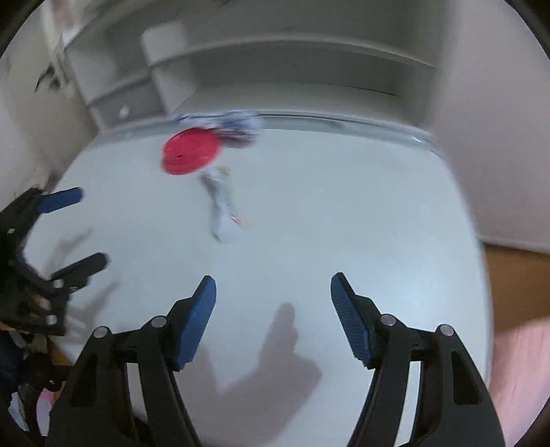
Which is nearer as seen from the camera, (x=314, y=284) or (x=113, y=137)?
(x=314, y=284)

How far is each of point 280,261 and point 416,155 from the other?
24.7 centimetres

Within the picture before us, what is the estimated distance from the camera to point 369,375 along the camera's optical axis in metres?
0.119

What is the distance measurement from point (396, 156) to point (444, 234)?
0.406ft

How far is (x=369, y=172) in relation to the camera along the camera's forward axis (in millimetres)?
231

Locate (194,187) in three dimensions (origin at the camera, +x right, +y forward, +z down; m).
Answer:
(-0.094, 0.237, -0.042)

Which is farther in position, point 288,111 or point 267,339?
point 288,111

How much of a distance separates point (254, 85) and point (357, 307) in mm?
478

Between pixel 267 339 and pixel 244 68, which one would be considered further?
pixel 244 68

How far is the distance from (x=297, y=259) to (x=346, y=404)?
128 millimetres

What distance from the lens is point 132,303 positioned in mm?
161

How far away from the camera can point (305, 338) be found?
0.464ft

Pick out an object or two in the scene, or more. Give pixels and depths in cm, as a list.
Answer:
- tabletop [343, 224]: 19.4 cm
- wrapper [224, 203]: 21.8 cm
- red lid [189, 154]: 25.4 cm

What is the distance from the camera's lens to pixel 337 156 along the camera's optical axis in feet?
0.818

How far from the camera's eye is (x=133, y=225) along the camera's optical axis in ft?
0.699

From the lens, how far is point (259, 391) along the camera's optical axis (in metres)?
0.120

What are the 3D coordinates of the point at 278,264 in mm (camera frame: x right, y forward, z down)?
(3, 177, 34)

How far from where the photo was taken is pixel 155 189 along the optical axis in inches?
9.52
